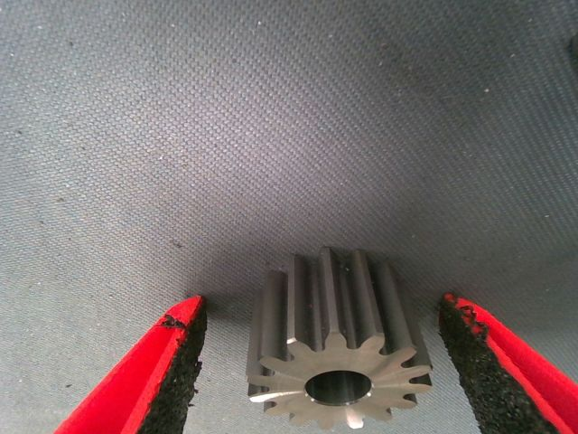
| camera range to the larger gear near [338, 367] (metres) | 0.07 |
| the spot at pixel [276, 146] depth estimate (metres) | 0.07 |
| Distance (the spot at pixel [227, 92], the larger gear near [338, 367]) (metres) | 0.06 |
| depth at the spot at pixel [300, 328] (metres) | 0.07 |
| farther from viewpoint the spot at pixel [227, 92] vs the spot at pixel [264, 257] | spot at pixel [264, 257] |
| the spot at pixel [42, 198] / the spot at pixel [300, 328] distance (metres) | 0.06 |
| Euclidean distance the spot at pixel [184, 351] to the spot at pixel [276, 146] (metres) | 0.05 |
| viewer distance to the spot at pixel [42, 198] (metres) | 0.08 |
